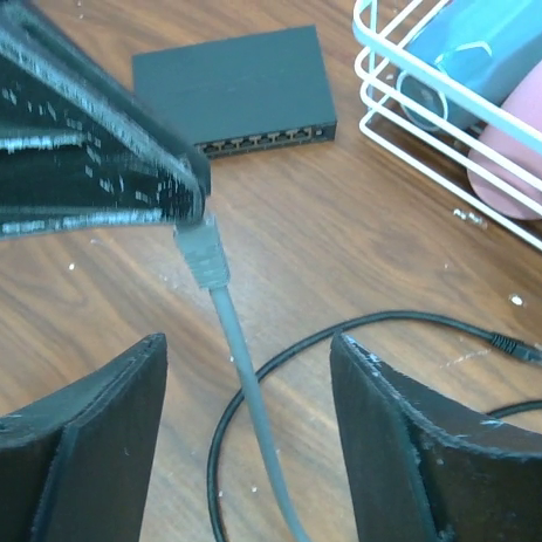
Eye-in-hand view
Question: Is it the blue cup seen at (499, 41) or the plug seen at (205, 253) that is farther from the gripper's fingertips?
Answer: blue cup

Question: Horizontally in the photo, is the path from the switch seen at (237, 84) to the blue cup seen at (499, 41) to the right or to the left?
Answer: right

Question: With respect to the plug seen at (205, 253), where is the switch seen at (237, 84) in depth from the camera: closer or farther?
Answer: farther

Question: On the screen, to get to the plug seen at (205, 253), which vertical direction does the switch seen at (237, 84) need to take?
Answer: down

